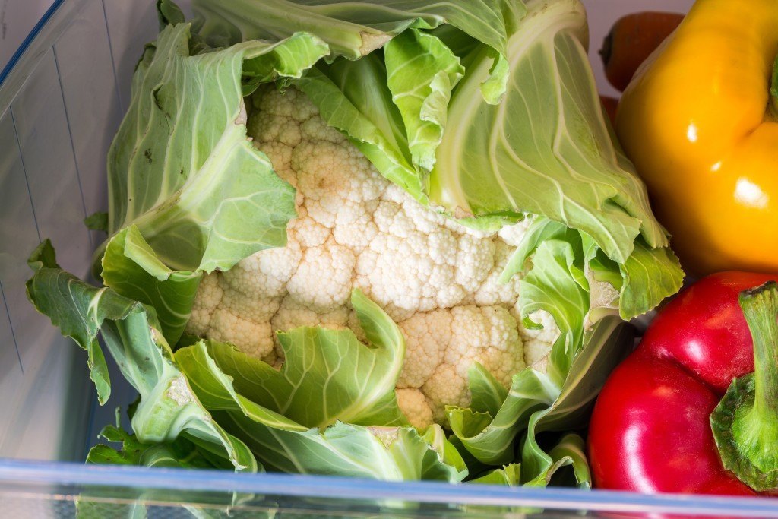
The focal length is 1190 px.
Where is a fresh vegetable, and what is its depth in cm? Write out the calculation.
Location: (634, 42)
Edge pixels: (605, 76), (665, 12)
Apparent span = √((665 - 605)² + (76 - 12)²) = 88 px
True span ≈ 4.1 cm
Depth = focal length × true span / apparent span = 1190 × 4.1 / 88 = 55.4 cm
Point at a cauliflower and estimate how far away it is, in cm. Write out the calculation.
Location: (371, 262)
Edge pixels: (250, 131), (536, 362)
Apparent span = √((536 - 250)² + (362 - 131)²) = 368 px
True span ≈ 13.8 cm
Depth = focal length × true span / apparent span = 1190 × 13.8 / 368 = 44.6 cm
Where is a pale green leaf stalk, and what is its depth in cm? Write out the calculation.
Location: (130, 357)
Edge pixels: (32, 256), (251, 471)
Apparent span = √((251 - 32)² + (471 - 256)²) = 307 px
True span ≈ 10.8 cm
Depth = focal length × true span / apparent span = 1190 × 10.8 / 307 = 41.9 cm
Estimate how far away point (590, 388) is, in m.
0.462
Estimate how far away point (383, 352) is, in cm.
43.5
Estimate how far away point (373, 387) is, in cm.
42.9
